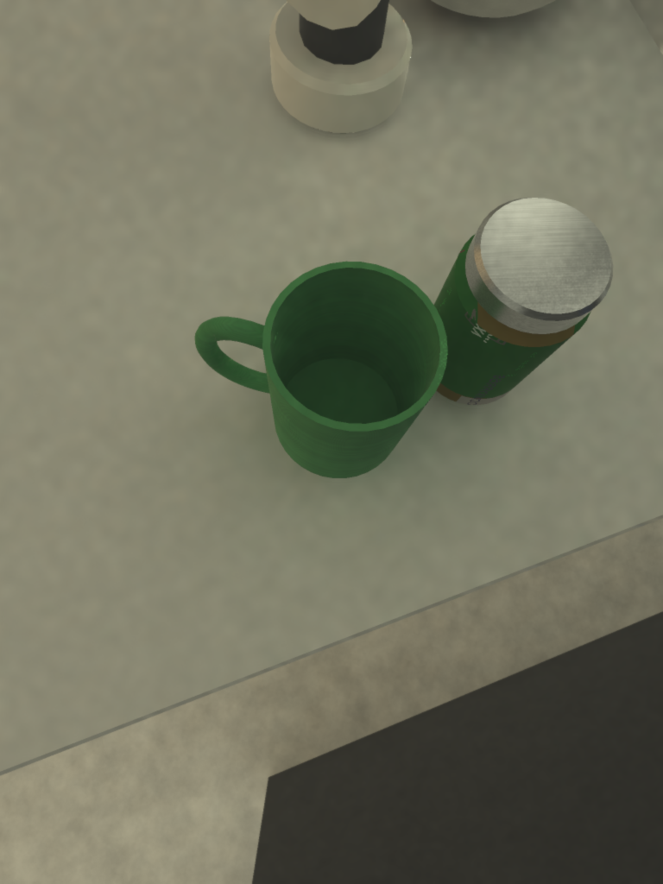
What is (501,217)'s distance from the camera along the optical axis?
0.206 meters

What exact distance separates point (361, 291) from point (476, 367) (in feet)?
0.223

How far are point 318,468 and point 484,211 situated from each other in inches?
8.21

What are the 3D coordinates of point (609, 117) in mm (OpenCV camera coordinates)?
(198, -231, 357)

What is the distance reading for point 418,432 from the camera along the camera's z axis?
0.286 m

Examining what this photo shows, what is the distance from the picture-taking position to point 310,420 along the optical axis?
0.189 m

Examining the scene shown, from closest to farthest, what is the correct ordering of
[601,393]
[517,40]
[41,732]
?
1. [41,732]
2. [601,393]
3. [517,40]

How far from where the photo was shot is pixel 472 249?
205 millimetres

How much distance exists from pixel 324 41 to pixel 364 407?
22.1 centimetres

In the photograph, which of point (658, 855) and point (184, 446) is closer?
point (184, 446)

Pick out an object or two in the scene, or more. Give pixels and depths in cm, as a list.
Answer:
- jar (519,295): 19.7 cm

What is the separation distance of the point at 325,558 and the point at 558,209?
0.195 m

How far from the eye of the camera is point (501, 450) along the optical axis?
0.286 metres

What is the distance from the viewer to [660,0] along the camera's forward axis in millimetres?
366

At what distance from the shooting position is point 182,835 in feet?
3.312

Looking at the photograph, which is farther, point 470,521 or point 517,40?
point 517,40

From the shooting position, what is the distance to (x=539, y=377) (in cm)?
30.0

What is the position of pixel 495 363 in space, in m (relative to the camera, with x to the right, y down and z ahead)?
(0.076, -0.036, 0.233)
